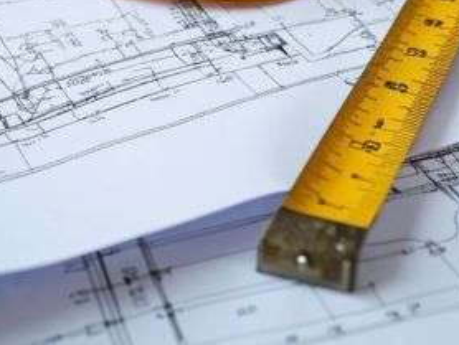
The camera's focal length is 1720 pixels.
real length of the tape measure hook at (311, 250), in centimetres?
I make the tape measure hook at (311, 250) about 2.9 cm.
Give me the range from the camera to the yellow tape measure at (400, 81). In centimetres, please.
Roughly 58.0 cm.
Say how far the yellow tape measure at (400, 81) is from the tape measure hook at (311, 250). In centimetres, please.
Roughly 9.1 cm in a straight line.
